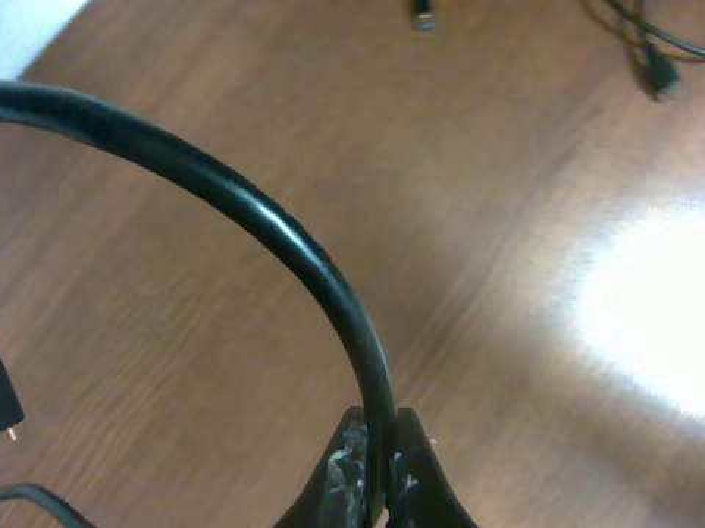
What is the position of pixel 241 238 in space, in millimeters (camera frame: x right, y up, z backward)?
(-86, 20, -382)

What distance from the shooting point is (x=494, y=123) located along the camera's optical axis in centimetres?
39.7

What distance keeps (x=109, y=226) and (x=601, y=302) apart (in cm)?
39.2

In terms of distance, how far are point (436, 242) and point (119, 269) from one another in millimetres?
246

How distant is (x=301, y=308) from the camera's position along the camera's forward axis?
1.214 ft

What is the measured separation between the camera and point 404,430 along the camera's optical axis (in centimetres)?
8.0

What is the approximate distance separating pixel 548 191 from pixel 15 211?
42.5 cm

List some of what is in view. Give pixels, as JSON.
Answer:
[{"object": "thin black cable", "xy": [285, 238]}]

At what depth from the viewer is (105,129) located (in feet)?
0.233

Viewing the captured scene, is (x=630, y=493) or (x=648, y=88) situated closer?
(x=630, y=493)

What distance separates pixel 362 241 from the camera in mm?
380

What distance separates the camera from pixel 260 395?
358 mm

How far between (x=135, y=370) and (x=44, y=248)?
12.1 centimetres

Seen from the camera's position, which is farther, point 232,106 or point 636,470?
point 232,106

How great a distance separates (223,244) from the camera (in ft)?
1.253

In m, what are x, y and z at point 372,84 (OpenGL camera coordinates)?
(0.018, 0.154, -0.408)

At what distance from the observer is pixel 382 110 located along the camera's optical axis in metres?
0.402

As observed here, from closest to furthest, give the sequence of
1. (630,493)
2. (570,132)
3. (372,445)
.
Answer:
(372,445) < (630,493) < (570,132)
